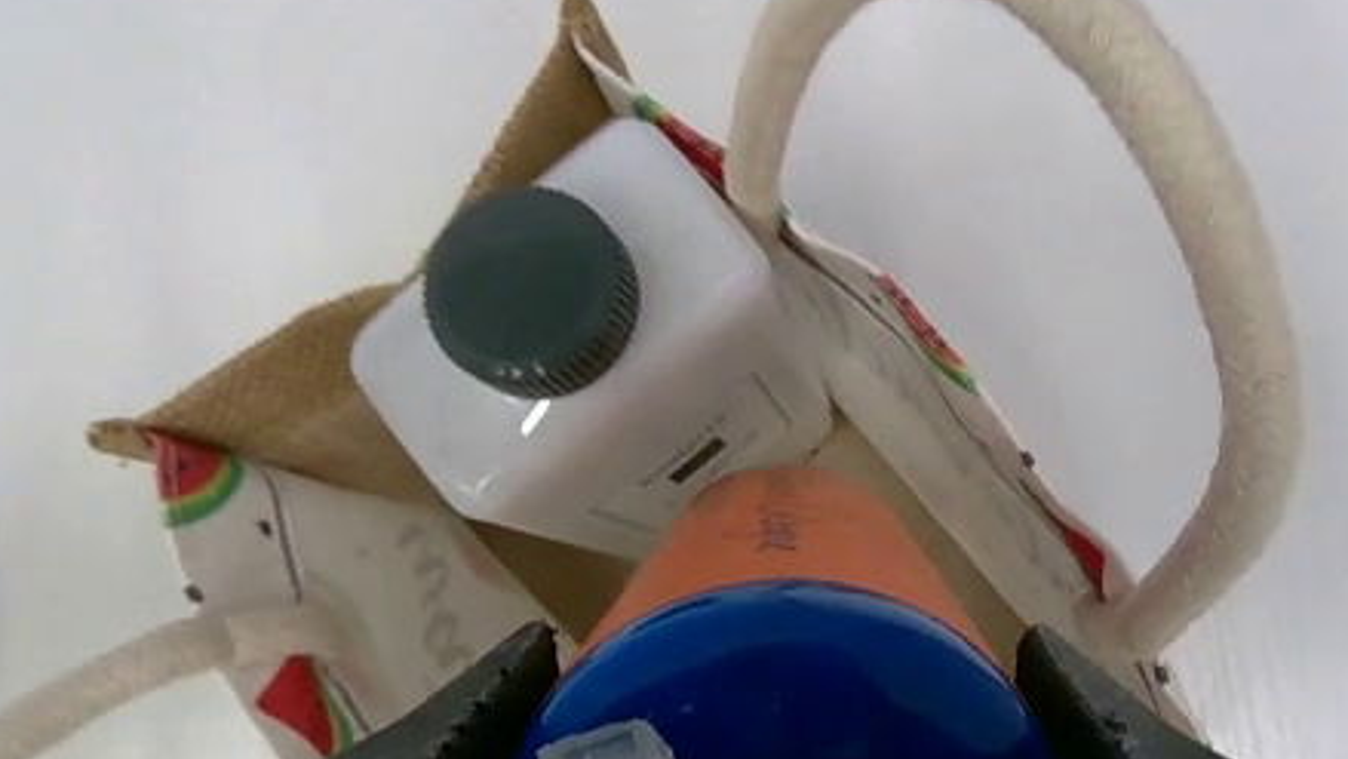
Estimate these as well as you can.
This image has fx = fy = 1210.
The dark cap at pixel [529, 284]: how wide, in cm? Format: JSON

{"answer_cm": 3.8}

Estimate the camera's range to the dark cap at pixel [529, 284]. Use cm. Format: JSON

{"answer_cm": 20.6}

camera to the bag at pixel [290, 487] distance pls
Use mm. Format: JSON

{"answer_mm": 269}

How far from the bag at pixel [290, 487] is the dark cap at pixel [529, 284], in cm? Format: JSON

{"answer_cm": 10.0}

